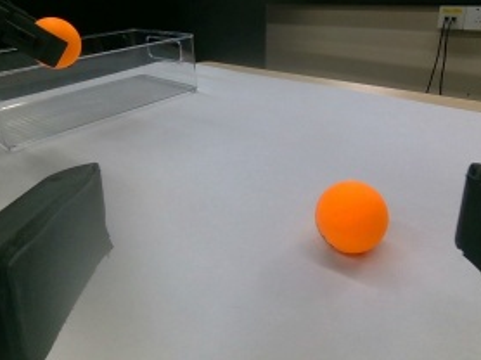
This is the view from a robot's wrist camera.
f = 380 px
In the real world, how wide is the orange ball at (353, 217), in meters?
0.037
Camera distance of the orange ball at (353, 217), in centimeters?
19.5
